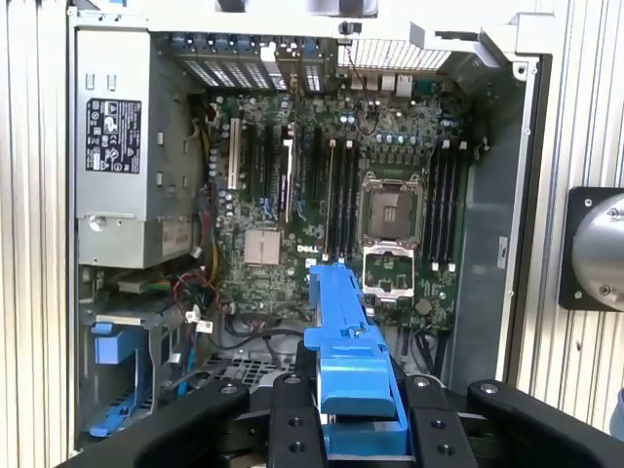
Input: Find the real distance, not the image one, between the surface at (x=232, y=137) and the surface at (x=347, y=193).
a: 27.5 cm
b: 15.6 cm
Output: b
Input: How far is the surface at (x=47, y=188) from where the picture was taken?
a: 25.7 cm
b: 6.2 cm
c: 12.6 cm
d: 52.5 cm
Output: d
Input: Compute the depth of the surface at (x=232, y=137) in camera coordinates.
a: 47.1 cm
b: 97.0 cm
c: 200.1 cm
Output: a
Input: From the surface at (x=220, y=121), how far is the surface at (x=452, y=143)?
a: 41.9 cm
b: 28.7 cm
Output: b
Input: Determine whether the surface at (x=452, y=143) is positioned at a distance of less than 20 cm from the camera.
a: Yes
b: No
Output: b
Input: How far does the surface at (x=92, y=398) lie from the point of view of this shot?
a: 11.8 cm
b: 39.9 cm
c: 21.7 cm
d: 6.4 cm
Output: b
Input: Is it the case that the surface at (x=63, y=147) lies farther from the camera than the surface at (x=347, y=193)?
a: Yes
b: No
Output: b
